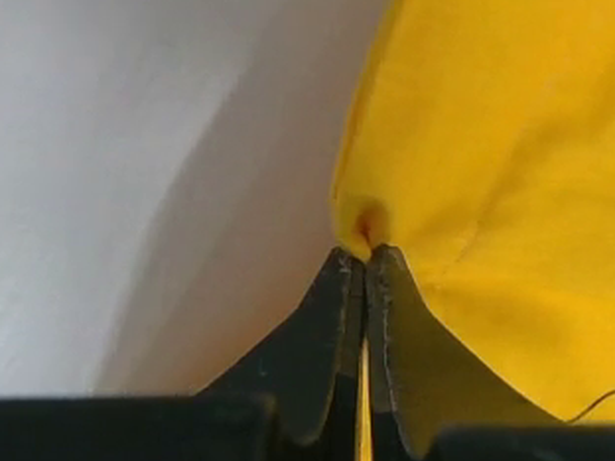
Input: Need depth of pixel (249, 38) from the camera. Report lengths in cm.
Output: The camera is 16.2 centimetres from pixel (249, 38).
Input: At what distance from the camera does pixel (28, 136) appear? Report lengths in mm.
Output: About 169 millimetres.
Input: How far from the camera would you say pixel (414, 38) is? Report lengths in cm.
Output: 16.3 centimetres, roughly.
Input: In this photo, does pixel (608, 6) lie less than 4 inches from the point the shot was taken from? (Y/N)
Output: N
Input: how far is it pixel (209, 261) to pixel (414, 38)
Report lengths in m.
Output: Best guess: 0.075 metres.
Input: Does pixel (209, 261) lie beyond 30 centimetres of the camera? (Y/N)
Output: N
